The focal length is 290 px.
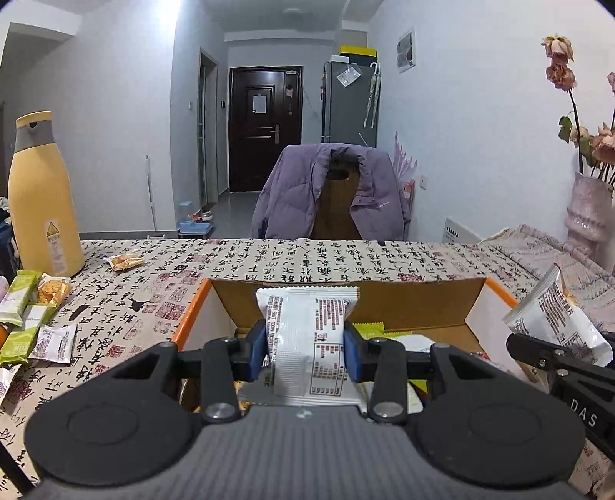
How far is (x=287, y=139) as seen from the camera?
14.179ft

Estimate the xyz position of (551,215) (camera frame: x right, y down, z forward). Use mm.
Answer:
(814, -137, 685)

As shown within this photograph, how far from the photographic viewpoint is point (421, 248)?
1.879 feet

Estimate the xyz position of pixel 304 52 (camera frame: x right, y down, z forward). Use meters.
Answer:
(-0.011, -3.200, 3.693)

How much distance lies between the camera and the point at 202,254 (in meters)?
0.508

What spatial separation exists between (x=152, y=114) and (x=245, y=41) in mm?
2580

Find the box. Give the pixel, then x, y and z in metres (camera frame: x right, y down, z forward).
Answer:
(384, 304), at (0.086, 0.052, 0.300)

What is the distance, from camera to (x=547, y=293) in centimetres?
14.1

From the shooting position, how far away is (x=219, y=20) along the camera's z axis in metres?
2.849

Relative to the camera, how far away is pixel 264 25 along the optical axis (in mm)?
3138

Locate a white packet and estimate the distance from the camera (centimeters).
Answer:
(308, 339), 13.5 centimeters

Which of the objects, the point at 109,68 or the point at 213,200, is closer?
the point at 109,68

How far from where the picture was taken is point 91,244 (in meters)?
0.542

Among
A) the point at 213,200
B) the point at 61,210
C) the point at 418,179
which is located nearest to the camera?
the point at 61,210

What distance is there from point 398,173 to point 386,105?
0.767 meters

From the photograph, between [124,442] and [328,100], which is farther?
[328,100]

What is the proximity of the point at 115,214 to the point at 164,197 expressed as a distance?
1.987 ft

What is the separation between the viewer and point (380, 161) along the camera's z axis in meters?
1.062

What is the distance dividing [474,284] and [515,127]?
96.0cm
